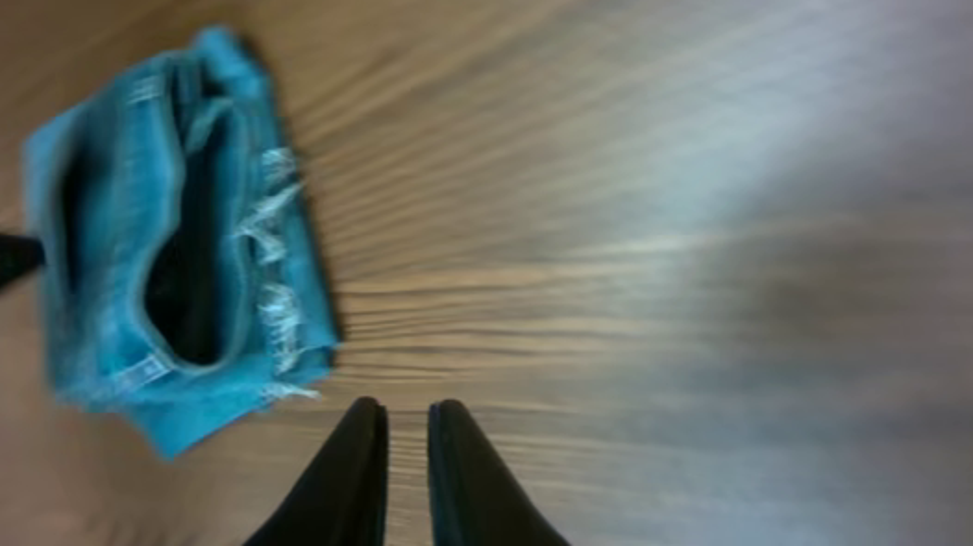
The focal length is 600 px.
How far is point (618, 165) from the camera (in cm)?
26.3
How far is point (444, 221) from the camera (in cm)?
31.0
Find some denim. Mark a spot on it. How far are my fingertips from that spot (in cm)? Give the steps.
Where the fingertips would meet: at (404, 431), depth ≈ 9.5 cm
Denim: at (108, 150), depth ≈ 35.8 cm
Forward = object depth - fingertip depth = 35.8 - 9.5 = 26.3 cm
Right of the fingertips ≈ -17.8 cm
Down from the fingertips ≈ -7.0 cm
Straight-line distance = √(forward² + right² + down²) = √(26.3² + (-17.8)² + (-7.0)²) = 32.5 cm
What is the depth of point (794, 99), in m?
0.227
